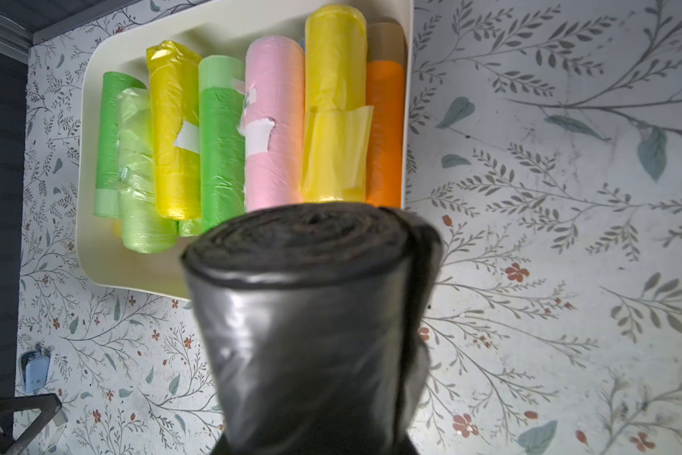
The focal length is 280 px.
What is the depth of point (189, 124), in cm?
25.2
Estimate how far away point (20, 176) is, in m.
0.566
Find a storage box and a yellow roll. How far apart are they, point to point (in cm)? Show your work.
Storage box: at (218, 27), depth ≈ 27.0 cm
Yellow roll: at (337, 110), depth ≈ 19.5 cm
Difference across the image ≈ 15.3 cm
Depth difference = 27.0 - 19.5 = 7.5 cm
Total distance = √(difference across the image² + depth difference²) = √(15.3² + 7.5²) = 17.0 cm
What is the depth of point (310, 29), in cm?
20.5
